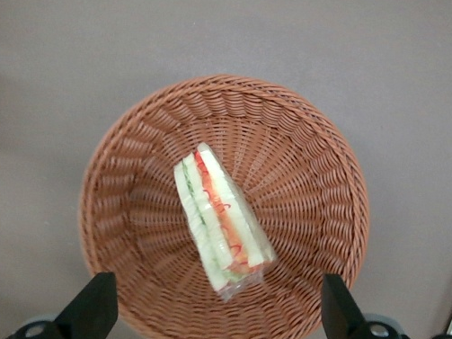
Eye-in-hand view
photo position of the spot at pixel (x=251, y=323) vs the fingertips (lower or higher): Lower.
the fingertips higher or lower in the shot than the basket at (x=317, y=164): Lower.
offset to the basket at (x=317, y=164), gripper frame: Right: 8.9 centimetres, up: 2.0 centimetres, forward: 22.0 centimetres.
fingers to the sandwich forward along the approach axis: 14.1 centimetres.
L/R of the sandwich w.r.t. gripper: Left.
